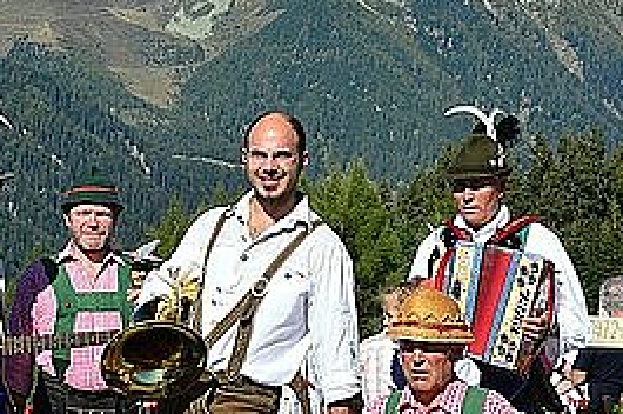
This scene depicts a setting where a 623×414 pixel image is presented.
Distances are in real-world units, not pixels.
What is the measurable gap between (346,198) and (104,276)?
63.4 meters

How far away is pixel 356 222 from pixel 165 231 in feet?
25.4

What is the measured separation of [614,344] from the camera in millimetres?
8538

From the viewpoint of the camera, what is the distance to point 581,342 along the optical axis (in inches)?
302

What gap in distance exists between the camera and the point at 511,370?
295 inches

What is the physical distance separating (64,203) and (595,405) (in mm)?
3429

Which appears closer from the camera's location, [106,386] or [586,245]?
[106,386]

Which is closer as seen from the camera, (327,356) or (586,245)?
(327,356)

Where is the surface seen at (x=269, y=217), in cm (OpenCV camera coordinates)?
(-17, 4, 694)

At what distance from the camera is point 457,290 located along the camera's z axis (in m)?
7.52

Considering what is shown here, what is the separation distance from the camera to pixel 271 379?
688cm

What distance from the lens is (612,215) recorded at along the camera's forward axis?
79.9 metres

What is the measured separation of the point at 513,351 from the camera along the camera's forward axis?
7418 millimetres

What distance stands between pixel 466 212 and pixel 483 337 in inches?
24.8

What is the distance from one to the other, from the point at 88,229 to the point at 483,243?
173 centimetres

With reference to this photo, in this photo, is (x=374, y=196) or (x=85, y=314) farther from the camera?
(x=374, y=196)

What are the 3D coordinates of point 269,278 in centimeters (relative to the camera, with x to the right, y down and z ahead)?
(-17, 28, 685)

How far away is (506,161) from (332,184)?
64.5 m

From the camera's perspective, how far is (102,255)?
7616 millimetres

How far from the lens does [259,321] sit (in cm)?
686

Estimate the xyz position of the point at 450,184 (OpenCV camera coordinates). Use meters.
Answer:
(0.63, -0.10, 7.88)
